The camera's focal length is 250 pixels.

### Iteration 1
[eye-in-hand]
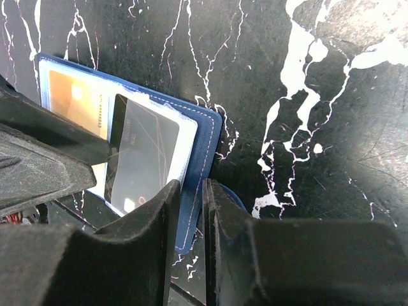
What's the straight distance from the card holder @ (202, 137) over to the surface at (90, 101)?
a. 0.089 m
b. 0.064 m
a.
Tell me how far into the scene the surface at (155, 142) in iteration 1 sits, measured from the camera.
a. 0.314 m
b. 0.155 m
b.

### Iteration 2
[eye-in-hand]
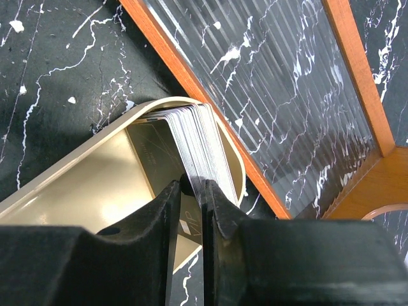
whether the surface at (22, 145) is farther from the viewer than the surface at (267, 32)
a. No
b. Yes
a.
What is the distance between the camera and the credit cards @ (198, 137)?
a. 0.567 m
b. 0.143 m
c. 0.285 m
b.
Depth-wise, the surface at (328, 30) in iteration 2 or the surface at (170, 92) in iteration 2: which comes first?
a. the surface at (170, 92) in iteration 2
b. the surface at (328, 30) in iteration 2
a.
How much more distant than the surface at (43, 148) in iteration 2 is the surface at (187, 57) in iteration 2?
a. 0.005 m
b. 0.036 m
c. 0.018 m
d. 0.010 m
b.

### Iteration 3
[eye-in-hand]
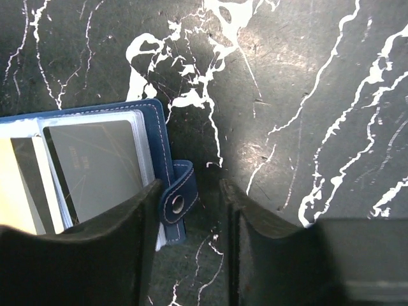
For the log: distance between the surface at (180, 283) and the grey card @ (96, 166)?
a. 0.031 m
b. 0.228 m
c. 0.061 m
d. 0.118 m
d.
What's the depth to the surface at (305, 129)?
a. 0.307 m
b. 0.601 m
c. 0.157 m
c.
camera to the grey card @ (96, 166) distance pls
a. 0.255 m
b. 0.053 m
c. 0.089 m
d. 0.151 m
d.
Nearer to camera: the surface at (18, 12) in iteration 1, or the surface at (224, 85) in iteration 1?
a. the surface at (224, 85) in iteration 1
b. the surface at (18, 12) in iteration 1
a.
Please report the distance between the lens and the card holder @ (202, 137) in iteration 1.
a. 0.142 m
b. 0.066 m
a.
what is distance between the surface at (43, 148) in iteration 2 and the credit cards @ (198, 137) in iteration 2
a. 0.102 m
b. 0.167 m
a.
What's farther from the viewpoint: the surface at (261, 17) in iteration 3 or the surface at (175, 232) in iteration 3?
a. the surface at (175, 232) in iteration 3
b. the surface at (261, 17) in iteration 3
a.
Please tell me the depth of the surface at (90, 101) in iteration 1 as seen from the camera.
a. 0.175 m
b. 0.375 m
a.
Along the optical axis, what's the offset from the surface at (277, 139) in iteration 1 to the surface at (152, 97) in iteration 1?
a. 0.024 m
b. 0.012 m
a.
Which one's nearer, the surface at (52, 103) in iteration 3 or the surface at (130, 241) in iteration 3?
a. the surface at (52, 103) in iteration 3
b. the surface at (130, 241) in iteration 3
b.
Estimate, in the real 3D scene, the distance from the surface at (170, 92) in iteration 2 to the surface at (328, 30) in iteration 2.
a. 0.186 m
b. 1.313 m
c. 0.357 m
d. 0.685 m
a.
